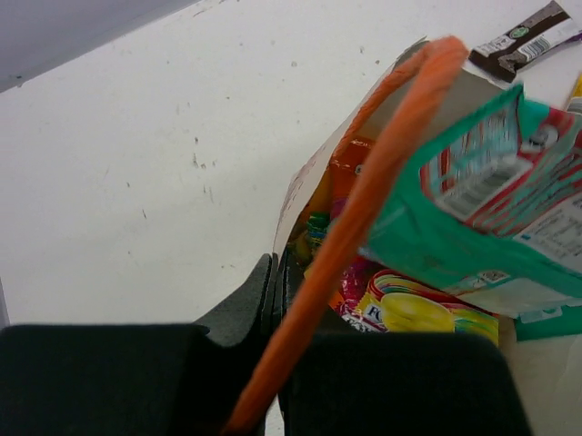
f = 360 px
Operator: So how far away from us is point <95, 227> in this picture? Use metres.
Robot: ~0.457 metres.
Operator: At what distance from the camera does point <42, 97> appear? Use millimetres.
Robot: ~507 millimetres.
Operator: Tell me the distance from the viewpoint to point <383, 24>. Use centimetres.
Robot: ~46.4 centimetres.
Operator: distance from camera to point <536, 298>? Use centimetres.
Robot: ~20.6 centimetres.
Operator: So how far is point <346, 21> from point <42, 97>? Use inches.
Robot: ~17.5 inches.
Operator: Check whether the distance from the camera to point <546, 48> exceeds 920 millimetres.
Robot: Nope.
